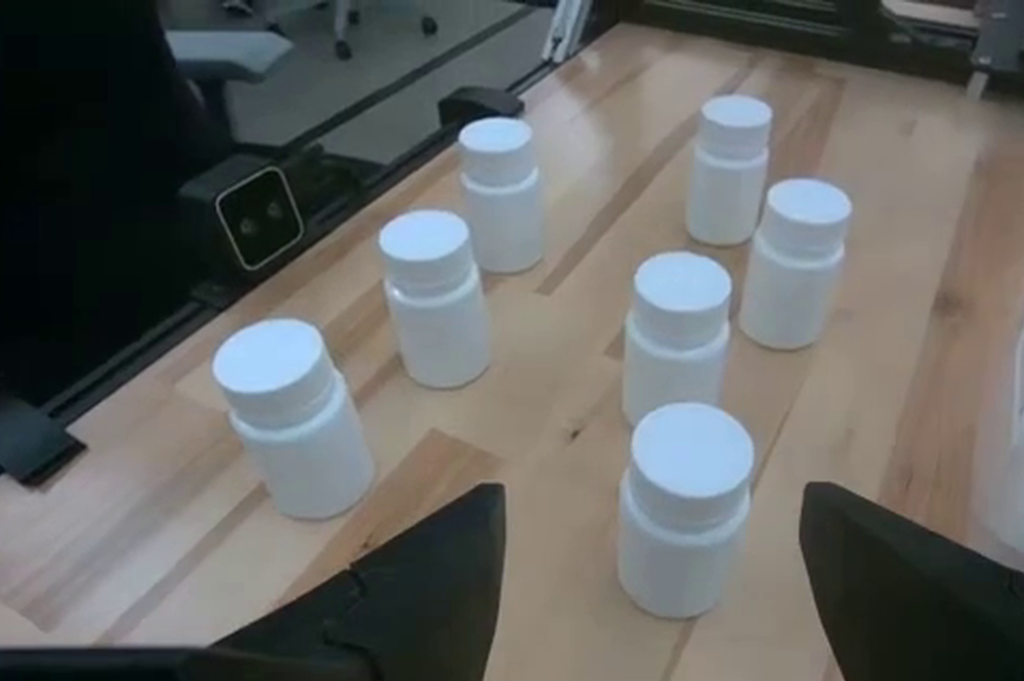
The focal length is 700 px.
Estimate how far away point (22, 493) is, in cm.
27.5
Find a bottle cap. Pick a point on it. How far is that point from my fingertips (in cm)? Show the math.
Where the fingertips would meet: at (655, 509), depth ≈ 10.9 cm
Bottle cap: at (680, 311), depth ≈ 24.6 cm
Forward = object depth - fingertip depth = 24.6 - 10.9 = 13.7 cm
Right of the fingertips ≈ 2.2 cm
Down from the fingertips ≈ -4.6 cm
Distance = √(forward² + right² + down²) = √(13.7² + 2.2² + (-4.6)²) = 14.6 cm
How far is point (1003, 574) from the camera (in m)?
0.07
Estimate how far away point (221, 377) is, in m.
0.22
